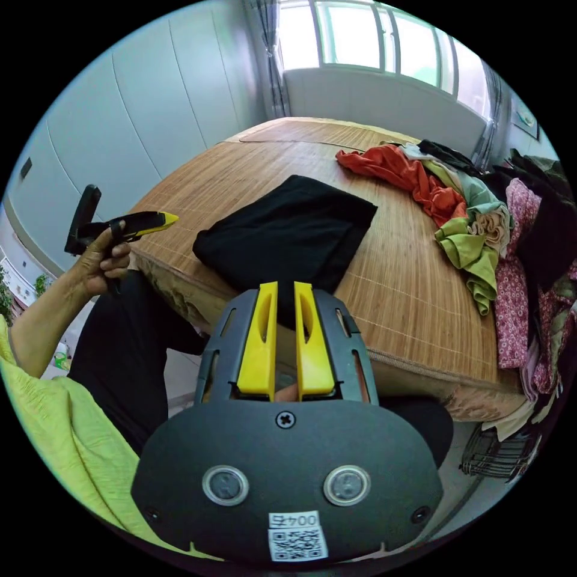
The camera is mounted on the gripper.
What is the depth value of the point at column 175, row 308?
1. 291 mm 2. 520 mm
2
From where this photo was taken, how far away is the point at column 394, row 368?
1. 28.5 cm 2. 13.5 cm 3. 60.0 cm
1
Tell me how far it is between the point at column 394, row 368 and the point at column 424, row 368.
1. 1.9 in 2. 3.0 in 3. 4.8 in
2
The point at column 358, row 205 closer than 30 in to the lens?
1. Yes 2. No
1
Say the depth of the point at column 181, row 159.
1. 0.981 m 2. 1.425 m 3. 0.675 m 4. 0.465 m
2
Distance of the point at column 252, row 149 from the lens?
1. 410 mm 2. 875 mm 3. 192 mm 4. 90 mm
2
